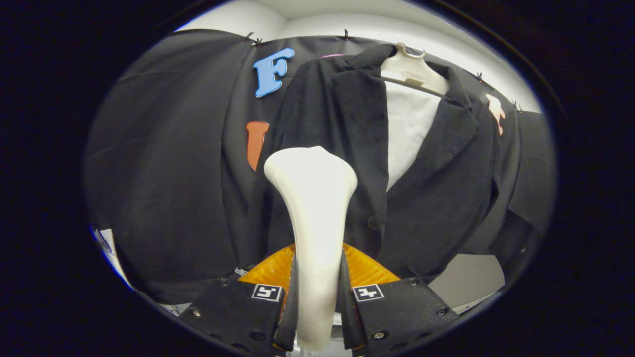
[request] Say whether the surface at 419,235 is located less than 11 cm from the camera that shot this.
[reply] No.
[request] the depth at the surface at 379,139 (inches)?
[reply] 7.2 in.
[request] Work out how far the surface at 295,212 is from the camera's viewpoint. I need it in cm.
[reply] 12.4 cm.
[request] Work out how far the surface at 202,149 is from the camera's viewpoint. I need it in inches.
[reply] 21.5 in.
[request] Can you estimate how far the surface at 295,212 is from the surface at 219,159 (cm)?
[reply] 72.5 cm.
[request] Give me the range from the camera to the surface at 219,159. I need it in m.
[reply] 0.652 m.
